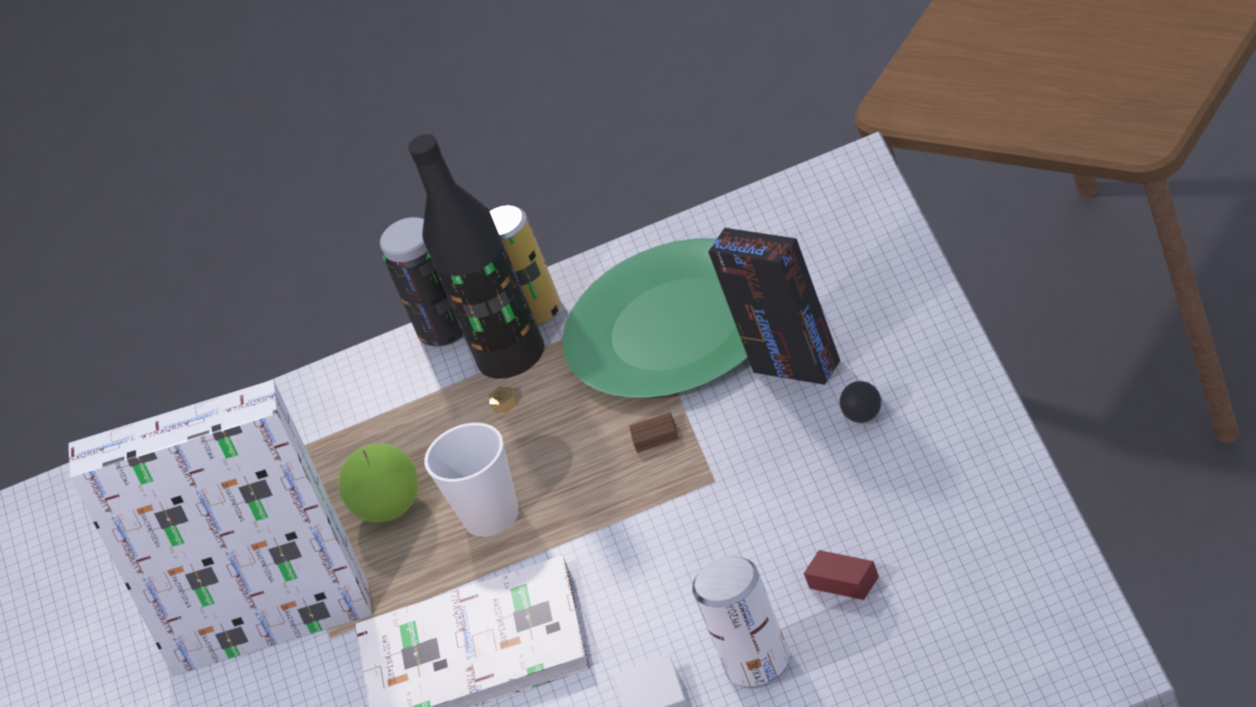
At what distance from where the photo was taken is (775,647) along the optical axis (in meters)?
4.56

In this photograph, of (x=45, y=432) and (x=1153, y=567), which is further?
(x=45, y=432)

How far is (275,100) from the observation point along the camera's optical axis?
6929 mm

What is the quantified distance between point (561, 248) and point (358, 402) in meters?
1.45

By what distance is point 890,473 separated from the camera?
4.75 m

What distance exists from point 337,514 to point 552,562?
29.1 centimetres

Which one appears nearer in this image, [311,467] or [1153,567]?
[311,467]

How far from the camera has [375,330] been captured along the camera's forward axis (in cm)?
647.5

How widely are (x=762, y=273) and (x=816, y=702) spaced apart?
1.590ft

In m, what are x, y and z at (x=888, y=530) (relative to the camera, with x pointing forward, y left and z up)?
(4.686, -0.258, -0.175)

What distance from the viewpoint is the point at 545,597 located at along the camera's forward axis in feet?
15.52

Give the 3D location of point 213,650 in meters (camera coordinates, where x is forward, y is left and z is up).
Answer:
(4.819, 0.421, -0.302)

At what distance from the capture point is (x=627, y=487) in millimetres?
4843

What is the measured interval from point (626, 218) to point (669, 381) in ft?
5.20

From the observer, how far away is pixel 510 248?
5.00 metres

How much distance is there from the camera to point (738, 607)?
4.51 m
